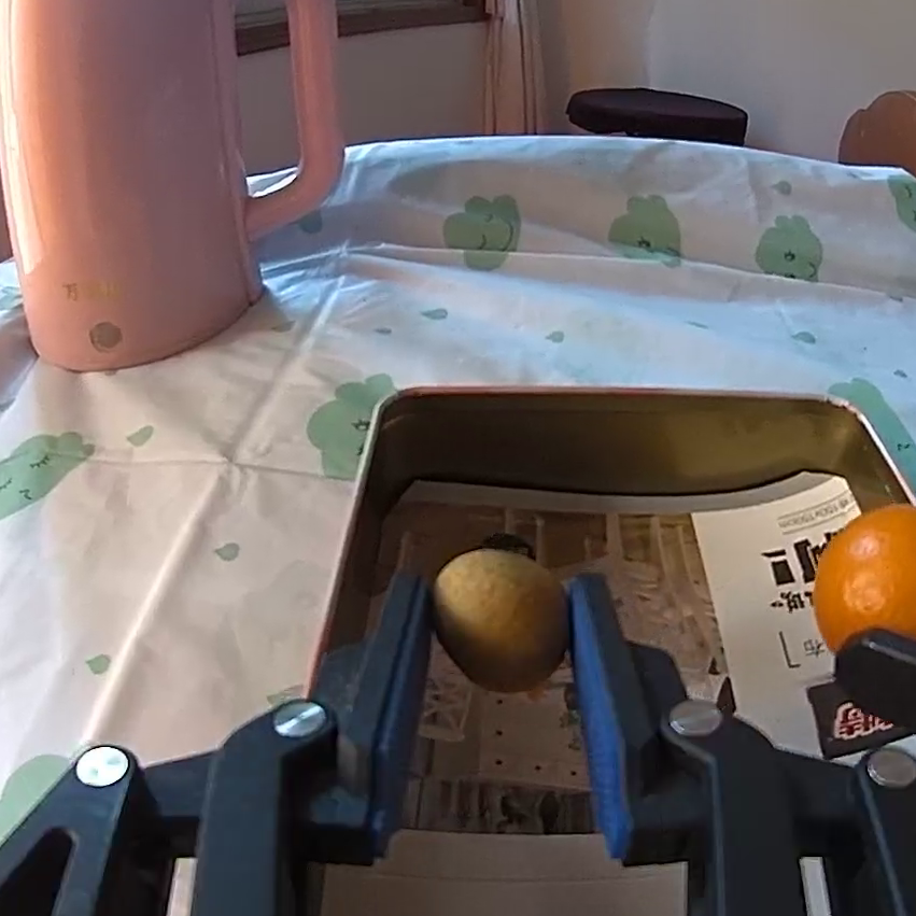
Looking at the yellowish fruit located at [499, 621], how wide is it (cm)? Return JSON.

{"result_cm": 2.8}

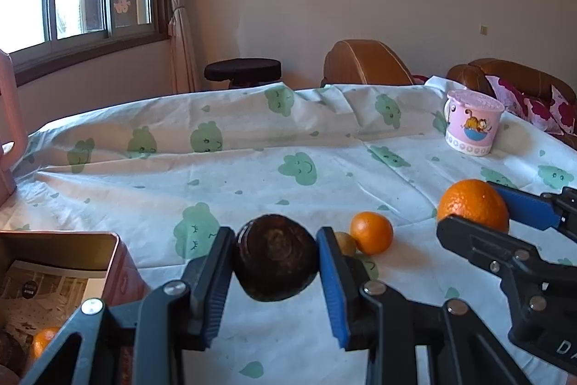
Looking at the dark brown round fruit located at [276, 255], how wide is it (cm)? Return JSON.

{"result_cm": 3.4}

